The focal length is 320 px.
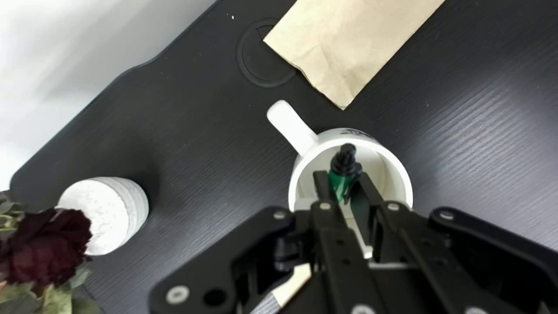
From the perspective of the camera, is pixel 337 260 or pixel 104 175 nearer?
pixel 337 260

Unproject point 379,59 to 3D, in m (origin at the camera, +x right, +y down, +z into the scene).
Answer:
(0.095, -0.095, 0.308)

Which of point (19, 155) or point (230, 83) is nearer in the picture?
point (230, 83)

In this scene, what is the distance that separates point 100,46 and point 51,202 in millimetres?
230

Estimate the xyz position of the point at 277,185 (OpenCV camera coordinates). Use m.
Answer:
(-0.004, 0.029, 0.341)

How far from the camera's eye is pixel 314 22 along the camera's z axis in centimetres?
30.9

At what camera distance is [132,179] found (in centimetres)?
36.1

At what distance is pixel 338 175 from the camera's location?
0.16 m

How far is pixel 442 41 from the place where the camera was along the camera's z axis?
1.000 ft

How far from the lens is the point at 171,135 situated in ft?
1.15

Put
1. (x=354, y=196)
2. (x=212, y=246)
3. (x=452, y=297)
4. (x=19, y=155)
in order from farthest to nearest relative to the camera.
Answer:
(x=19, y=155)
(x=354, y=196)
(x=212, y=246)
(x=452, y=297)

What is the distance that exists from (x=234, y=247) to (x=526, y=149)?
0.33 metres

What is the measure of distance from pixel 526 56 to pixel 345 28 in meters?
0.17

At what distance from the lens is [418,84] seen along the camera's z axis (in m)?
0.31

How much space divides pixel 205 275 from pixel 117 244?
26.6 centimetres

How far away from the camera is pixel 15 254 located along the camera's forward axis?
0.24 m

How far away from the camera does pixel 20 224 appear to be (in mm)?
252

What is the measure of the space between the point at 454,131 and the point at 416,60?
0.08 m

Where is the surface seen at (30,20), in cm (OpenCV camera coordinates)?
(-28.2, -15.5, 36.1)

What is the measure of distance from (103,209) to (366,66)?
0.29 m

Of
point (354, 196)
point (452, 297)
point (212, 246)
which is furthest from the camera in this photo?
point (354, 196)

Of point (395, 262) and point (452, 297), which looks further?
point (395, 262)

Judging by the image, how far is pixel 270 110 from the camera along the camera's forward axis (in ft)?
0.81
